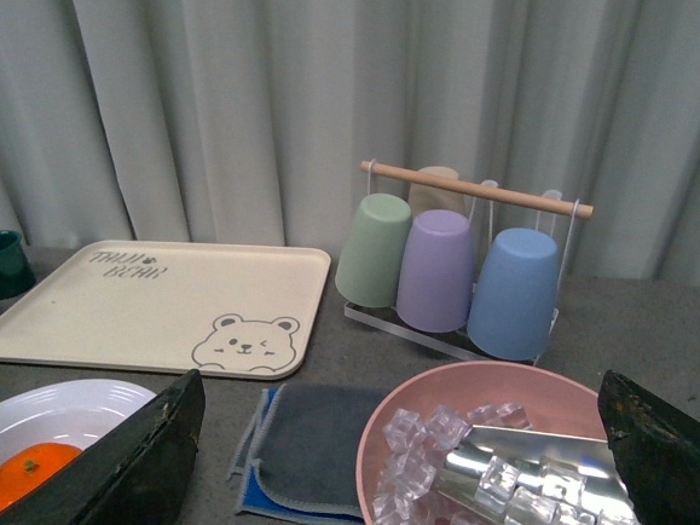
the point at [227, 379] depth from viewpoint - 50.0cm
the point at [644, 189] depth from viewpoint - 62.8cm
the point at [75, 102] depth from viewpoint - 62.6cm
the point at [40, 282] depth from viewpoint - 67.4cm
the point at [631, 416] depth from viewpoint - 8.8cm
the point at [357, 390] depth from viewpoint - 46.0cm
